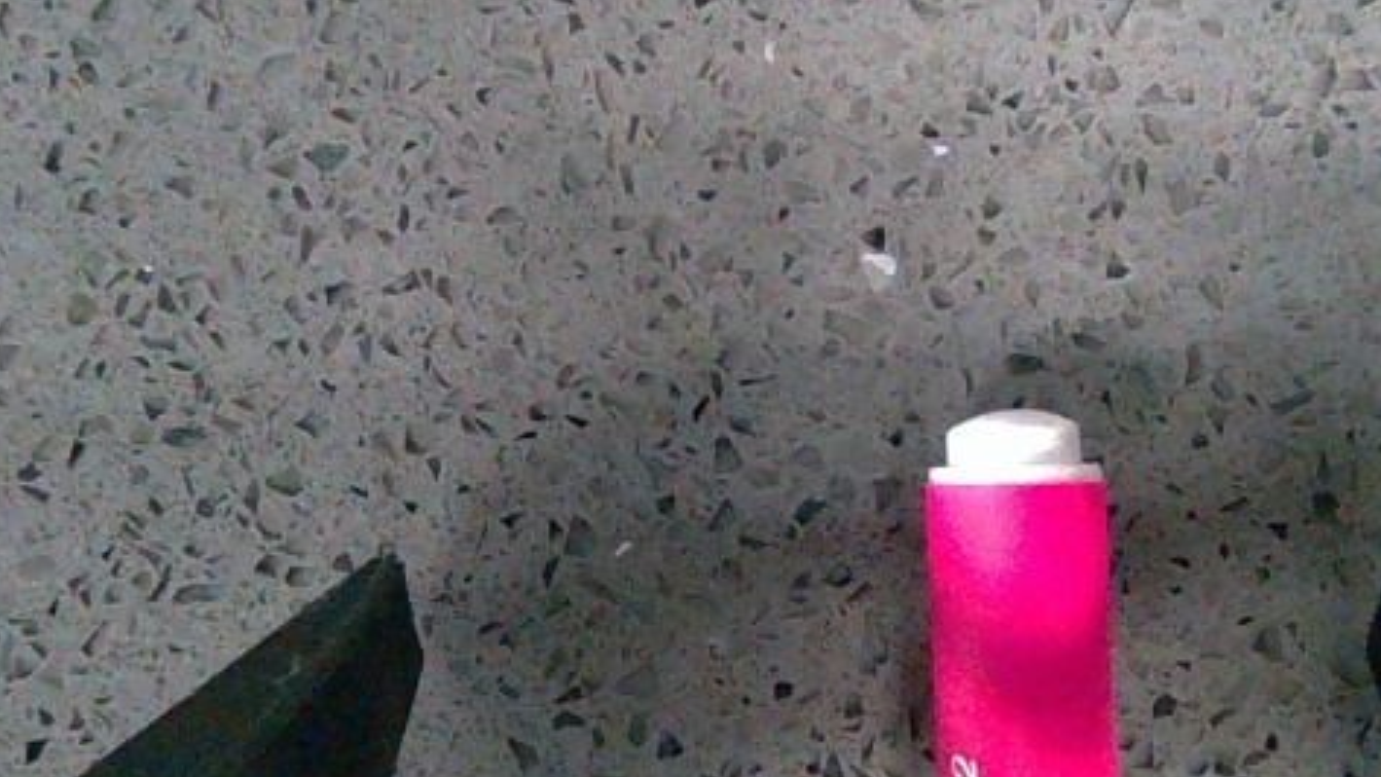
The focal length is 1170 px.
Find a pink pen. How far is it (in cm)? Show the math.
Pixel: (1017, 498)
Opposite edges: (936, 720), (1114, 714)
Apparent size = √((1114 - 936)² + (720 - 714)²) = 178 px
Physical size ≈ 1.4 cm
Distance = focal length · physical size / apparent size = 1170 · 1.4 / 178 = 9.2 cm
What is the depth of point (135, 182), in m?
0.110
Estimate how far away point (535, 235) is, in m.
0.109
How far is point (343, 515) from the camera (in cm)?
10.6
